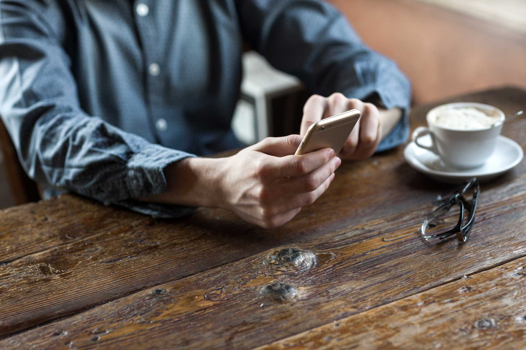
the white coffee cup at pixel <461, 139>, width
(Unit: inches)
4
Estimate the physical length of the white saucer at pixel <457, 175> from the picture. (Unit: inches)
6
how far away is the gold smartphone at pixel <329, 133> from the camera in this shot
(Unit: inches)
31
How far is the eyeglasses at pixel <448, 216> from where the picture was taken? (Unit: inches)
34
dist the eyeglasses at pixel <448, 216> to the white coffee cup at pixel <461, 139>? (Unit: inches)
5
